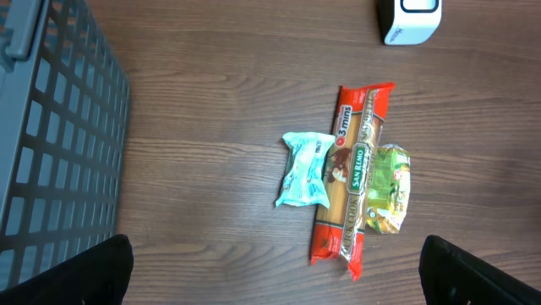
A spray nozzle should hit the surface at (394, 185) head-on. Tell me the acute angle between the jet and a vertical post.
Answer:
Roughly 8 deg.
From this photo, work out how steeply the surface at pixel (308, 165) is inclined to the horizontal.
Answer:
Roughly 18 deg.
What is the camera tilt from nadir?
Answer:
Roughly 14 deg.
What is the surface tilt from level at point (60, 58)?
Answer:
Roughly 79 deg.
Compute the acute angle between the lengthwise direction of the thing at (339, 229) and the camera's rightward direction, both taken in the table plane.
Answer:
Roughly 75 deg.
